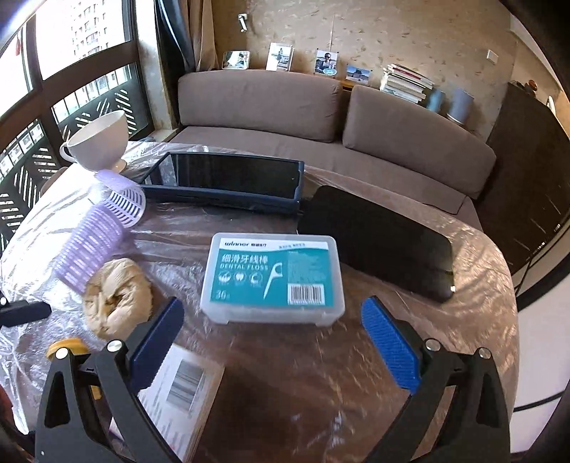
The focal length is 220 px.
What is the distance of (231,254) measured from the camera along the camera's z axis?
0.133m

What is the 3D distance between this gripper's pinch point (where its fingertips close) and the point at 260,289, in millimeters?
16

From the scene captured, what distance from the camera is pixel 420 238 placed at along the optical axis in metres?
0.167

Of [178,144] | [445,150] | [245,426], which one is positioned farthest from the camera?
[445,150]

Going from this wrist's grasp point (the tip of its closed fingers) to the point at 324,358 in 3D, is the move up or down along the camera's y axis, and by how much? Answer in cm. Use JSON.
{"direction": "down", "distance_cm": 3.5}

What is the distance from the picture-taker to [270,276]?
0.410ft

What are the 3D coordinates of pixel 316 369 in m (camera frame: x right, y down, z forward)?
(0.025, 0.077, 0.114)

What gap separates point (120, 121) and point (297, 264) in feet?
0.828

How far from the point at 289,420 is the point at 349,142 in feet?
3.932

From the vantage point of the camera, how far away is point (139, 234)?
167 millimetres

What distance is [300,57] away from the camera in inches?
36.98

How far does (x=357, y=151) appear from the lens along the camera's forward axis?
1057 mm

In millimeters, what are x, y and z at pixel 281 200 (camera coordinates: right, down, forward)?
(6, -32, 173)

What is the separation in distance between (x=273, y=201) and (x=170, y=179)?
104 mm

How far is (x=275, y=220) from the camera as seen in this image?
7.06 inches

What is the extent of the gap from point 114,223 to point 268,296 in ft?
0.445

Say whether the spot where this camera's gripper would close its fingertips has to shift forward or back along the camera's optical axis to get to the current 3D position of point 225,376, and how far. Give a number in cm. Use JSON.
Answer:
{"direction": "back", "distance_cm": 2.0}

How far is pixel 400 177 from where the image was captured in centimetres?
96.2

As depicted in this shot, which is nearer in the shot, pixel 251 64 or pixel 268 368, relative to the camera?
pixel 268 368

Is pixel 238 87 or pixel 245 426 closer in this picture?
pixel 245 426

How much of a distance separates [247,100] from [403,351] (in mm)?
1233

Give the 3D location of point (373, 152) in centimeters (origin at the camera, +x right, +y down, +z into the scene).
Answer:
(52.3, -47.1, 101.9)

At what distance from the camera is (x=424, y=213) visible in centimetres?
19.5

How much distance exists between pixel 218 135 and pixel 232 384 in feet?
4.064

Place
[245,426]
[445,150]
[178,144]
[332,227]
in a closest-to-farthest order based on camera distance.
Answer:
[245,426] < [332,227] < [178,144] < [445,150]

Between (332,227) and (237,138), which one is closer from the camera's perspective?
(332,227)

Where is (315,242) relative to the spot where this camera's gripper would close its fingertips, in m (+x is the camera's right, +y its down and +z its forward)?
(0.025, -0.035, 0.011)
